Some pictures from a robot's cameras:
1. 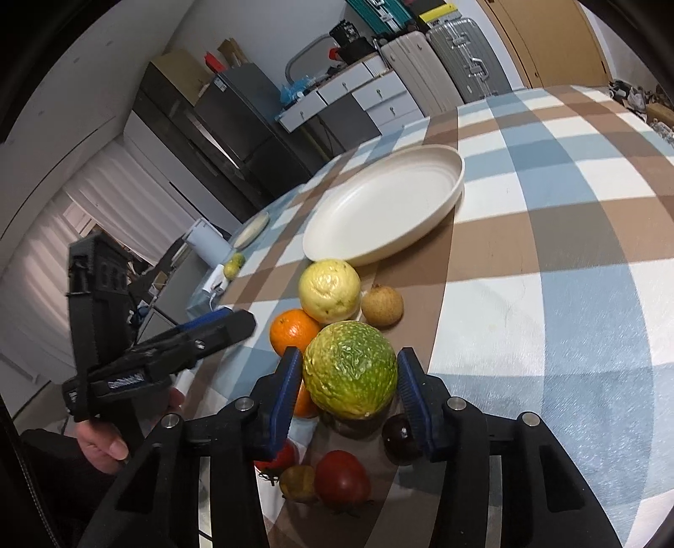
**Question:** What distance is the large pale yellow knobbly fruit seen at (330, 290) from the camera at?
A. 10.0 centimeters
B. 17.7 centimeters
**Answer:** B. 17.7 centimeters

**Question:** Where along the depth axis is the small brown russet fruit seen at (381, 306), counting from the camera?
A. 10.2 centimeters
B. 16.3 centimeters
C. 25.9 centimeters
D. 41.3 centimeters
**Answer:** B. 16.3 centimeters

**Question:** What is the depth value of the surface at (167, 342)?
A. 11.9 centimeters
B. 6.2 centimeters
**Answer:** A. 11.9 centimeters

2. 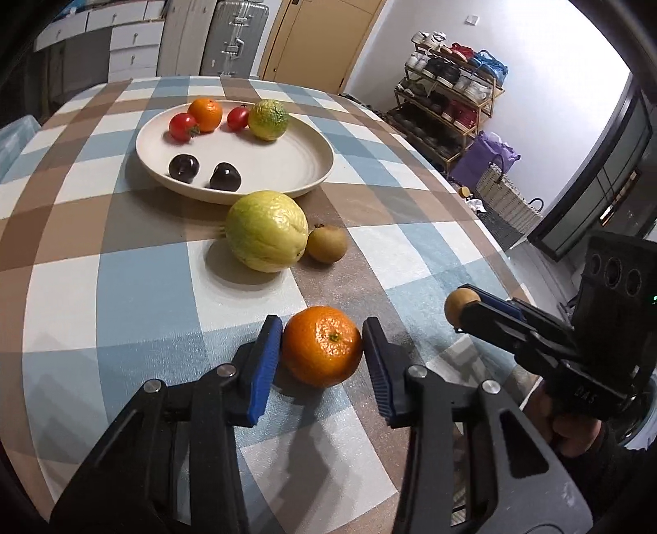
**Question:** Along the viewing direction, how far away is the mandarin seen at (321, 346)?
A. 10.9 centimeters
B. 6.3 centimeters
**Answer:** A. 10.9 centimeters

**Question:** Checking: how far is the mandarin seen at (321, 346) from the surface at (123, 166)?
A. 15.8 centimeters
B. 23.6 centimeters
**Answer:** B. 23.6 centimeters

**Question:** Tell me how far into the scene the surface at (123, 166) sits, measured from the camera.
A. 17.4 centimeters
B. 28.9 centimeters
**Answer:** A. 17.4 centimeters

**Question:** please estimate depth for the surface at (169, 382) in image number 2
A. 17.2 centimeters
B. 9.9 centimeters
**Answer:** B. 9.9 centimeters

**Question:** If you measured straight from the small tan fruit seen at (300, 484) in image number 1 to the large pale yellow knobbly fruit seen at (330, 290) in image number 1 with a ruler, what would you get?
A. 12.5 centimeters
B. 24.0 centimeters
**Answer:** A. 12.5 centimeters

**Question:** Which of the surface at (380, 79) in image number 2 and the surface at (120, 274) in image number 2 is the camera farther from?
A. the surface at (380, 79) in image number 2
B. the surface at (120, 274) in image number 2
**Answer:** A. the surface at (380, 79) in image number 2

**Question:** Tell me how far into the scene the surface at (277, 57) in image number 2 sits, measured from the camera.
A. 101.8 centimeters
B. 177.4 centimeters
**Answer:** B. 177.4 centimeters

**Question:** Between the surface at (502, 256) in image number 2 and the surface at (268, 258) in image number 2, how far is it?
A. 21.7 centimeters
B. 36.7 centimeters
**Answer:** B. 36.7 centimeters

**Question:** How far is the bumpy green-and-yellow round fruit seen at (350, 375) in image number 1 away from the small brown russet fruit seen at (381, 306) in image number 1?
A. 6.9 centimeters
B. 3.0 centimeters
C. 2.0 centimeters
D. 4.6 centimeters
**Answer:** A. 6.9 centimeters

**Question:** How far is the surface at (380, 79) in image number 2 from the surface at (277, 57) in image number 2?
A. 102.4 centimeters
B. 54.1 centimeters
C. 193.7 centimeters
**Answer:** A. 102.4 centimeters

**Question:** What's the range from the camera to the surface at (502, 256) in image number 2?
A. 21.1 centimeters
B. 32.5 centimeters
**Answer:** B. 32.5 centimeters

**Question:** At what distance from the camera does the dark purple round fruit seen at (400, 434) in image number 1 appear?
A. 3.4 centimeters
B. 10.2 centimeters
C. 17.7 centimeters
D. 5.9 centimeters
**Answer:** B. 10.2 centimeters

